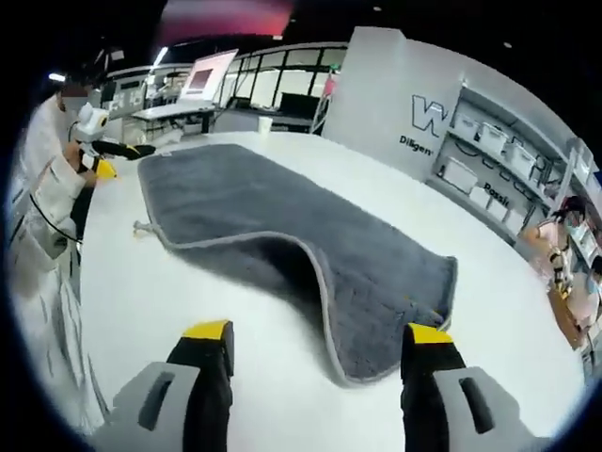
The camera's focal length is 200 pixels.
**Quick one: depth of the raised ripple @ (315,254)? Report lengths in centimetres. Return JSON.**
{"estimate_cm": 18.0}

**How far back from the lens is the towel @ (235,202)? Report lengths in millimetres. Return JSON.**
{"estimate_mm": 298}

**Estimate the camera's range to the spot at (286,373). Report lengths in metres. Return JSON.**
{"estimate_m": 0.129}

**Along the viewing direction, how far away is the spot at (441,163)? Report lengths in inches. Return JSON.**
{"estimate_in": 74.5}

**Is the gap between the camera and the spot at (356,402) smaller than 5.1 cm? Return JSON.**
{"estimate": false}

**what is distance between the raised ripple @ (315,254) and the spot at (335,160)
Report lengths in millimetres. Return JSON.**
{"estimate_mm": 603}

